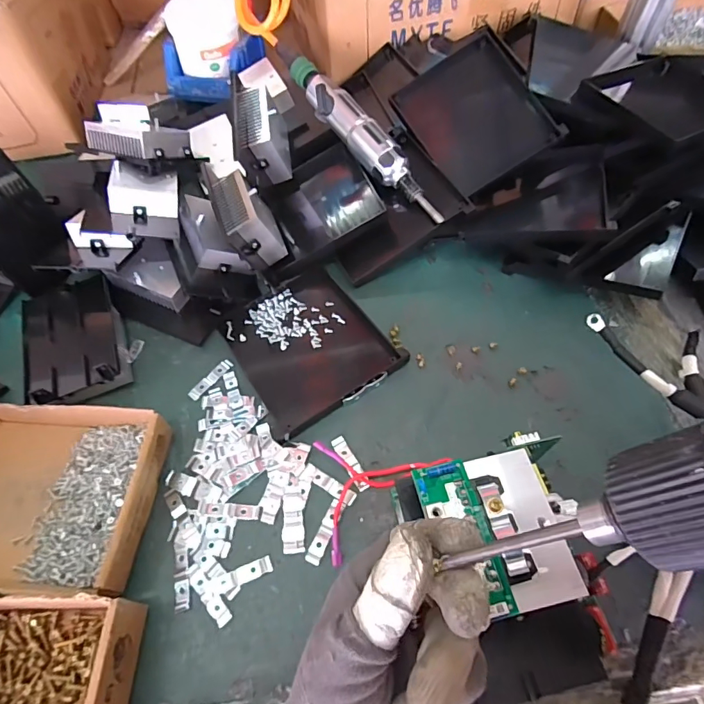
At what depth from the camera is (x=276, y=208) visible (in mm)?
549

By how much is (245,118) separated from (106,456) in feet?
1.24

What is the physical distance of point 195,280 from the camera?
461 mm

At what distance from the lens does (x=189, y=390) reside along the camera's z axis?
424 mm

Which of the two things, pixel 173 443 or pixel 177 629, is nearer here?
pixel 177 629

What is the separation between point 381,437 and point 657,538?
291mm

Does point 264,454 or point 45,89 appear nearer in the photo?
point 264,454

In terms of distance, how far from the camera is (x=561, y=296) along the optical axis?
466 millimetres

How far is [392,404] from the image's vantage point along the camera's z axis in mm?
410

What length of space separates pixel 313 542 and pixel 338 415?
4.22 inches

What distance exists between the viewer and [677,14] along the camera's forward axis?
729 millimetres

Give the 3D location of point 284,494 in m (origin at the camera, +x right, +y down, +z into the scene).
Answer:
(-0.055, 0.116, 0.366)

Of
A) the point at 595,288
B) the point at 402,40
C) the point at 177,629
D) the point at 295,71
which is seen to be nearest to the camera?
the point at 177,629

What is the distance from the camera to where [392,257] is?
0.49m

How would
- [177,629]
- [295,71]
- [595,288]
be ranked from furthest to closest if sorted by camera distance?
[295,71] > [595,288] > [177,629]

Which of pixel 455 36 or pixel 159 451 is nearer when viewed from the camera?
pixel 159 451

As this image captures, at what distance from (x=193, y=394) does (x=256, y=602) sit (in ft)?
0.61

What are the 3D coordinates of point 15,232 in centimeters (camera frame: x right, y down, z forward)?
(-33.9, -12.0, 45.2)

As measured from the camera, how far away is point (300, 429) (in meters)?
0.40

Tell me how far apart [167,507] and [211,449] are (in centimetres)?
5.6

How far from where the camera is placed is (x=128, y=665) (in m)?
0.30

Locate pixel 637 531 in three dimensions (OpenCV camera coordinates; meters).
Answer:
(0.070, 0.044, 0.110)

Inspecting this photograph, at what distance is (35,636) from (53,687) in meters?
0.04
